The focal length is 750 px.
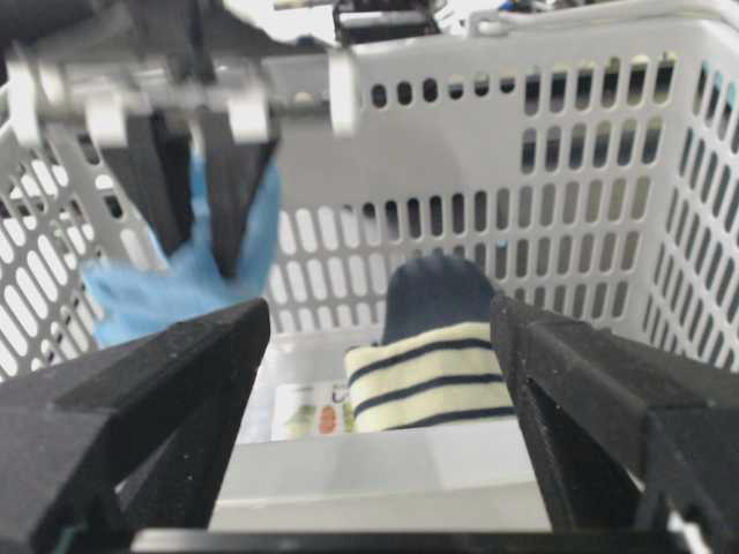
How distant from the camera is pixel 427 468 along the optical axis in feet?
0.655

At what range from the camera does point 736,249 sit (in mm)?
371

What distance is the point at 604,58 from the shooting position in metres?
0.385

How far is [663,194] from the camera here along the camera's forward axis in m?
0.428

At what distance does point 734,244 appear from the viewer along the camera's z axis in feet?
1.221

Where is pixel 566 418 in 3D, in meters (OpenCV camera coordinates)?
(0.034, 0.022, 0.126)

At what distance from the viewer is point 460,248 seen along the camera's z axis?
45.3cm

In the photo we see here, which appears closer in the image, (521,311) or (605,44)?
(521,311)

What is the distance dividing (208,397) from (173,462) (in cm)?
1.4

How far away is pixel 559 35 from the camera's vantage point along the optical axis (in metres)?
0.378

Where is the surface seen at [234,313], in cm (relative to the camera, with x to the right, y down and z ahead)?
(-2.4, 0.5, 13.7)

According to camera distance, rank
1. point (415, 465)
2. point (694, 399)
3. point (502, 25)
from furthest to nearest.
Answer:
point (502, 25)
point (415, 465)
point (694, 399)

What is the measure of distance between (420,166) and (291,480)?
262 millimetres

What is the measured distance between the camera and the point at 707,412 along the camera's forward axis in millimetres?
85

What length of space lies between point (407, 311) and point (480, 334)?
58 millimetres

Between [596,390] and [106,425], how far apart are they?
61 millimetres

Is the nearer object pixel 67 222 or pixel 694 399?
pixel 694 399
